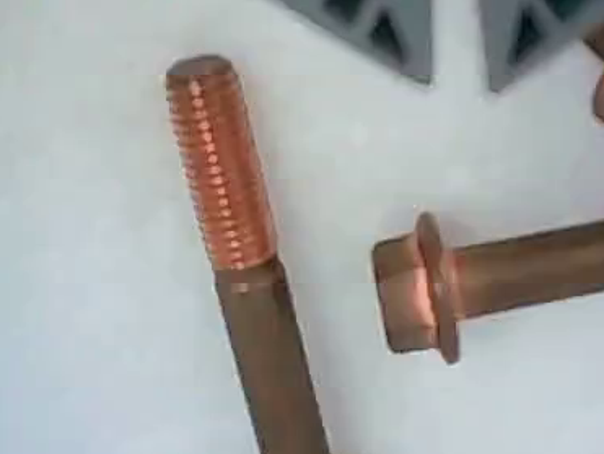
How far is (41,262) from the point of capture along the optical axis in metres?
0.21

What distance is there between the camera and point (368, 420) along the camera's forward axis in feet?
0.69

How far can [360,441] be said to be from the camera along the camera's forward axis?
208mm

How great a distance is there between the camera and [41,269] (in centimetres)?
21.2

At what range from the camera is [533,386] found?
21.6 centimetres
